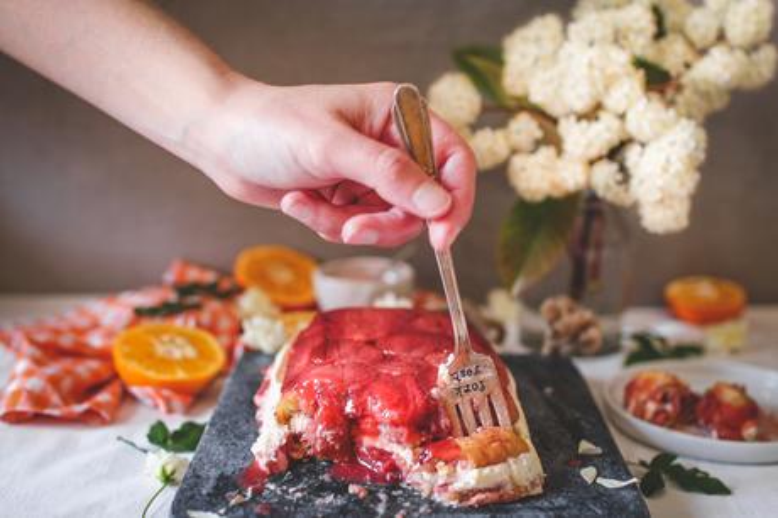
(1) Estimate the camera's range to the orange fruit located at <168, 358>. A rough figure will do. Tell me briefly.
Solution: Approximately 83 cm.
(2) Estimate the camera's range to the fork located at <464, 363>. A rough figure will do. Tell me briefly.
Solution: Approximately 73 cm.
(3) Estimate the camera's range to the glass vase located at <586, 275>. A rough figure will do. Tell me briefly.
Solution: Approximately 90 cm.
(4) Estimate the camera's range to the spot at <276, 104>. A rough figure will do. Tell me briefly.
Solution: Approximately 71 cm.
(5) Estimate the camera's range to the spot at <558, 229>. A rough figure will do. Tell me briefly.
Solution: Approximately 85 cm.
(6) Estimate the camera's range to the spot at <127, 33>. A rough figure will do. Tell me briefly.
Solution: Approximately 75 cm.
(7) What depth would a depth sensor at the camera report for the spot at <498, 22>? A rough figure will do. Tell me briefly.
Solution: 97 cm from the camera.
